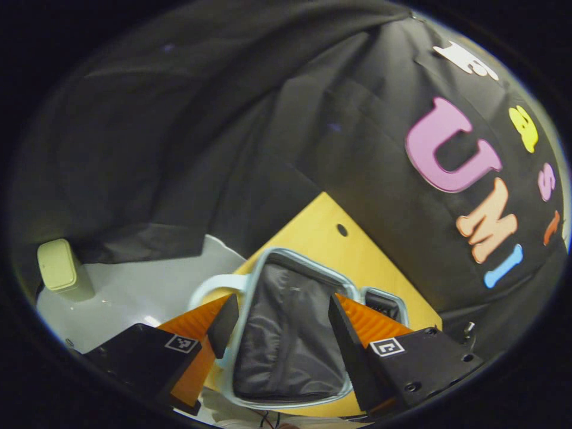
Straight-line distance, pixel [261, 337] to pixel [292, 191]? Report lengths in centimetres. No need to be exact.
66

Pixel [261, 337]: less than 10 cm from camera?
Nope.

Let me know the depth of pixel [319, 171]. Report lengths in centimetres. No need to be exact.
70

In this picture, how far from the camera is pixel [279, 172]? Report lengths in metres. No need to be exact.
0.76

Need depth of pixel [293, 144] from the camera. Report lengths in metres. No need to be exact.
0.68

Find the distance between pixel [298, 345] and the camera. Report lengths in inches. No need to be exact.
9

